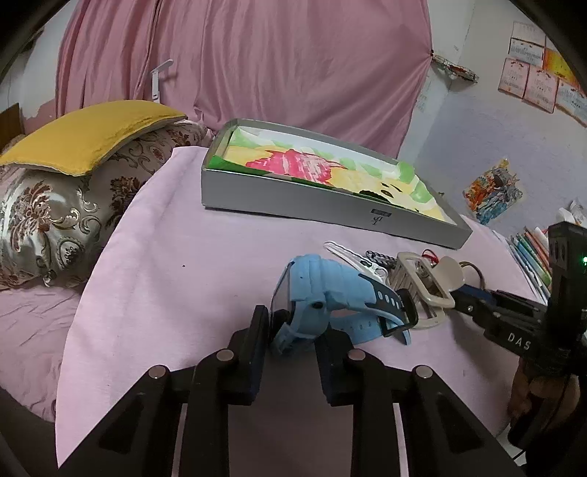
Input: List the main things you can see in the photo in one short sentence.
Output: A pink-covered table holds a grey-sided tray, a shiny blue looped object and some smaller items, with cushions, a pink curtain and a black camera-like device around it.
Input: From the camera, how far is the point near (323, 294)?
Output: About 8.7 centimeters
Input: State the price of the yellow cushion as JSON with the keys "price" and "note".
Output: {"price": null, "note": "The price can't be told from the photo."}
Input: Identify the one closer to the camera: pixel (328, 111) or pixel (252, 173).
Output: Pixel (252, 173)
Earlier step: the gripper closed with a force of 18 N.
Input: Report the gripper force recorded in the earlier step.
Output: 18 N
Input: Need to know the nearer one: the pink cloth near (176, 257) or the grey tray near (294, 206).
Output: The pink cloth
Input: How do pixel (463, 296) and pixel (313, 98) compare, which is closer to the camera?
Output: Pixel (463, 296)
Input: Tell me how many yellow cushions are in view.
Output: One yellow cushion.
